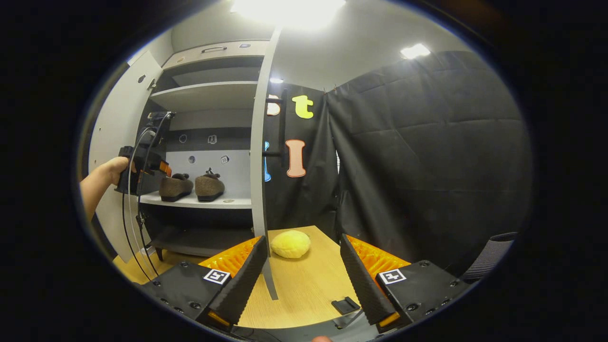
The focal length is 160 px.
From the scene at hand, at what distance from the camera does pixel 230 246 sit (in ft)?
1.400

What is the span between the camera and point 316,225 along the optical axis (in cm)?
113.3

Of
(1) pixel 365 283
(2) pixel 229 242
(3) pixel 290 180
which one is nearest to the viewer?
(1) pixel 365 283

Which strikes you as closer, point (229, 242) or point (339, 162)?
point (229, 242)

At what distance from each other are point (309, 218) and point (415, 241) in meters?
0.779

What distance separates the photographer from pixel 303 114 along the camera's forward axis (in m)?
1.104

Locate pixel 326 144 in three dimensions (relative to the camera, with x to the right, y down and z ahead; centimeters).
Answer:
(17.4, -26.2, 113.9)

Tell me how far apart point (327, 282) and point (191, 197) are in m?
0.610

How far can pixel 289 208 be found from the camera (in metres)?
1.062

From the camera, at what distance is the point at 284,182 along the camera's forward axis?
1.014 meters

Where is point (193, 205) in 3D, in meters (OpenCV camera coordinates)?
(-0.346, 0.111, 0.370)

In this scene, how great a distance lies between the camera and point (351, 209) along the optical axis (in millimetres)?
1030

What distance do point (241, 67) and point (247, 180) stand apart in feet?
1.994

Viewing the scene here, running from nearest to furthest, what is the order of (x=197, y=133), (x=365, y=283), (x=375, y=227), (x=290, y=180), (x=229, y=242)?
1. (x=365, y=283)
2. (x=229, y=242)
3. (x=197, y=133)
4. (x=375, y=227)
5. (x=290, y=180)

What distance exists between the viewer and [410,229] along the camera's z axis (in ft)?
2.049

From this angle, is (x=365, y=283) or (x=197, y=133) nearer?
(x=365, y=283)

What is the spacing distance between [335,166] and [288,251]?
2.598 ft

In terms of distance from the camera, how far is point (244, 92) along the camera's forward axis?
46.3 cm

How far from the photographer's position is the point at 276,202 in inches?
39.19

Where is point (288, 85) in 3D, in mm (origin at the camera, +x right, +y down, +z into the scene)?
(-131, -852, 1074)

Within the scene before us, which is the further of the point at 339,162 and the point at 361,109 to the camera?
the point at 339,162

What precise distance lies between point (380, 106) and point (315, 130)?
1.799 ft

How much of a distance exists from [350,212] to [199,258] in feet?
3.224
